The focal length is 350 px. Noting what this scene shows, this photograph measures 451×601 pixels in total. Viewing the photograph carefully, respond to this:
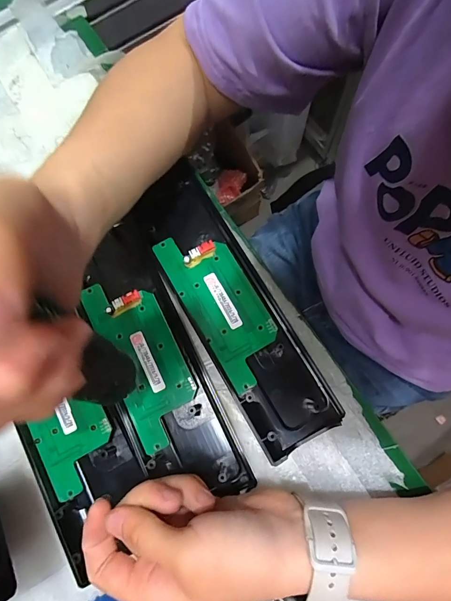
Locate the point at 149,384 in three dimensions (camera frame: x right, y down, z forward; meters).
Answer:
(-0.058, 0.065, 0.265)

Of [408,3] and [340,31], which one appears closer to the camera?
[408,3]

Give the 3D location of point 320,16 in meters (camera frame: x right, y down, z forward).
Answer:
(0.057, -0.170, 0.213)

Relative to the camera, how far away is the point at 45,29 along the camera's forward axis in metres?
0.363

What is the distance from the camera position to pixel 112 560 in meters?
0.191

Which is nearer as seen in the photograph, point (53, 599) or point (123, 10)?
point (53, 599)

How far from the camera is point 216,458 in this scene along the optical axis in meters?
0.257

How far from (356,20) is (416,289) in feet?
0.648

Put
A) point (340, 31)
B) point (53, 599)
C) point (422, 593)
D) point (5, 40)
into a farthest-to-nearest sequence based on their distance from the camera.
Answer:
point (5, 40)
point (53, 599)
point (340, 31)
point (422, 593)

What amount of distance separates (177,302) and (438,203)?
0.673 feet

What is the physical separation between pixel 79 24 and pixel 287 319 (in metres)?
0.377

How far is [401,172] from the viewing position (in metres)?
0.239

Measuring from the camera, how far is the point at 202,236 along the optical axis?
30.1cm

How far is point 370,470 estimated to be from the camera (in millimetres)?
255

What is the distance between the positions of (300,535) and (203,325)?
6.04 inches

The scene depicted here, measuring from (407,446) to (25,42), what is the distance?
115.2 cm

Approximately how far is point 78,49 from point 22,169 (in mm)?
139

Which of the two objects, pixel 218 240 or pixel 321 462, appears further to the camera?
pixel 218 240

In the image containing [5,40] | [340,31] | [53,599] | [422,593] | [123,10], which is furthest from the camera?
[123,10]

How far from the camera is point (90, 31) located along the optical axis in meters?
0.391

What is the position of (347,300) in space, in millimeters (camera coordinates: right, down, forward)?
(138, 0, 383)

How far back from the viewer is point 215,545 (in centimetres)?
16.1

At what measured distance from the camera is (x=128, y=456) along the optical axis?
10.30 inches
